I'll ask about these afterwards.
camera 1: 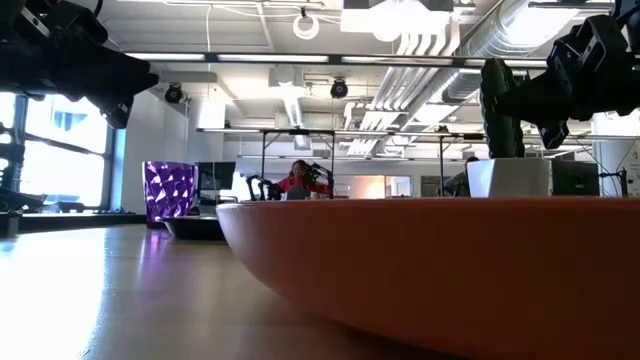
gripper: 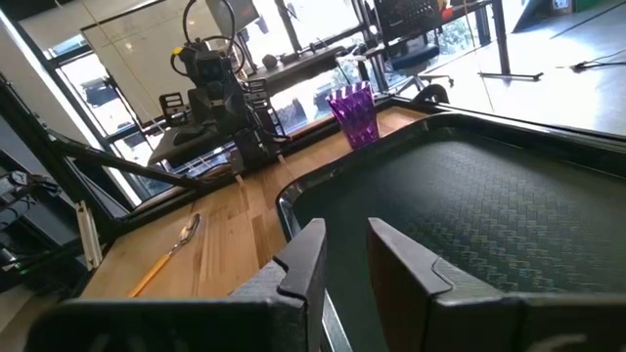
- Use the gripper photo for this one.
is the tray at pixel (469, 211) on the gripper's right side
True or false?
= True
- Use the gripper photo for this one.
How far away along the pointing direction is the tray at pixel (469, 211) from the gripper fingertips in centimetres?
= 22.6
